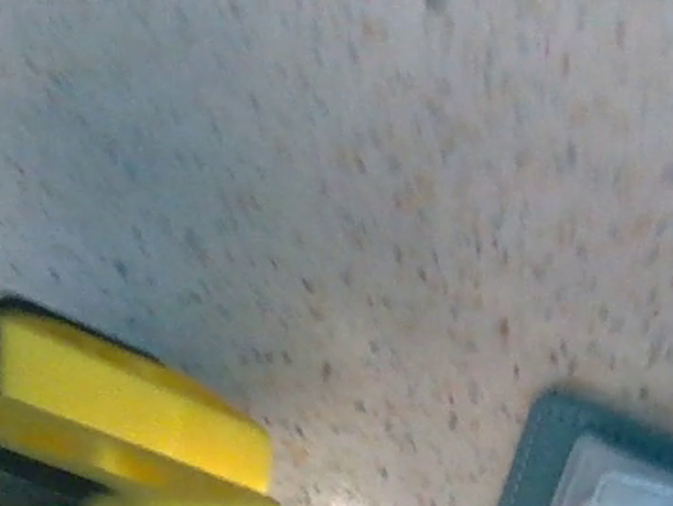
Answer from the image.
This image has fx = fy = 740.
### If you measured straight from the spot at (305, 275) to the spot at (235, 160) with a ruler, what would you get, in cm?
About 4 cm apart.

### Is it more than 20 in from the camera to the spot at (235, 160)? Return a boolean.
False

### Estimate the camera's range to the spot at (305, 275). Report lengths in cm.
Close to 19 cm.

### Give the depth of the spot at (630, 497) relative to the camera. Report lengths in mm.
The camera is 132 mm from the spot at (630, 497).

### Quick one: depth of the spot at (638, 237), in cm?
Approximately 15 cm.

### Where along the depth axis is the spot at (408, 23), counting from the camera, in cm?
It's 18 cm away.

